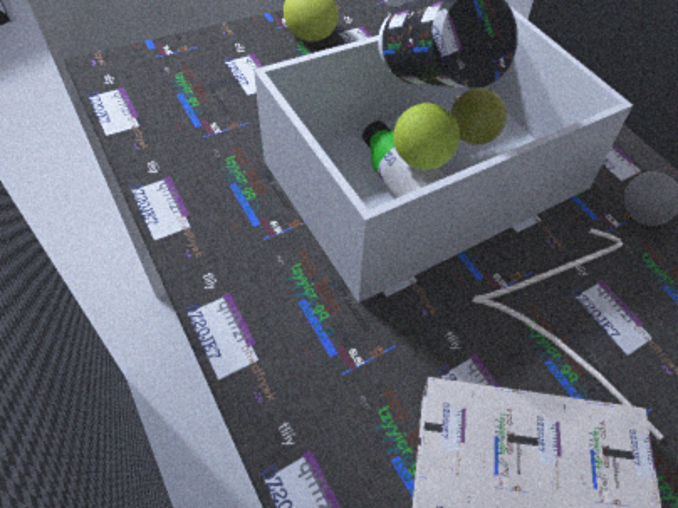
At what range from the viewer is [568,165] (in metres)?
0.544

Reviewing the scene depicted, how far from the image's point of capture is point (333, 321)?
521 mm

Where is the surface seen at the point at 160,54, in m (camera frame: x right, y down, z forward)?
(-0.217, -0.247, 0.735)

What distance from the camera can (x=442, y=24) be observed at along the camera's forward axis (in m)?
0.440

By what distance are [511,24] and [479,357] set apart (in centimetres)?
28.5

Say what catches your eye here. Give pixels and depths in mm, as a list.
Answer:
- jar (450, 39): 445 mm
- ball (653, 198): 547 mm
- book (537, 487): 406 mm

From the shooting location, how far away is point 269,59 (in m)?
0.736

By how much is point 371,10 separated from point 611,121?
421 millimetres

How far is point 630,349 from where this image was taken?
0.504 metres

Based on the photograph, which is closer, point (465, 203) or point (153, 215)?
point (465, 203)

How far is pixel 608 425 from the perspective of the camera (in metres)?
0.430

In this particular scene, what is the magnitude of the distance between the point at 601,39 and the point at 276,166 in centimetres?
161.5

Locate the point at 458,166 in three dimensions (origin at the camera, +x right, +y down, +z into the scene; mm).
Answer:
(134, -97, 629)

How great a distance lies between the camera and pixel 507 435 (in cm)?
42.7

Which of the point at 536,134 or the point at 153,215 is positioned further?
the point at 536,134

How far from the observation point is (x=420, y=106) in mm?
519

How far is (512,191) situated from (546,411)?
19.9cm
